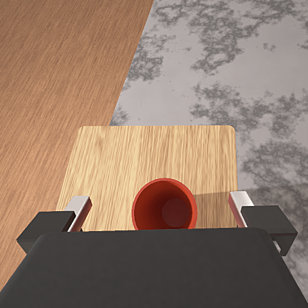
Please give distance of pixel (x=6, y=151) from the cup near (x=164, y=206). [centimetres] 183.3 cm.
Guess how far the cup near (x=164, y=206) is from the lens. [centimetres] 28.0 cm.
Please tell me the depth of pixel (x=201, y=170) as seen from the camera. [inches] 11.4 in.
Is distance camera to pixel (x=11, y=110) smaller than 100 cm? No.
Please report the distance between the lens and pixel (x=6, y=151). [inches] 62.8 in.
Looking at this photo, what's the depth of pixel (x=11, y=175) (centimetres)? 149.2 cm.
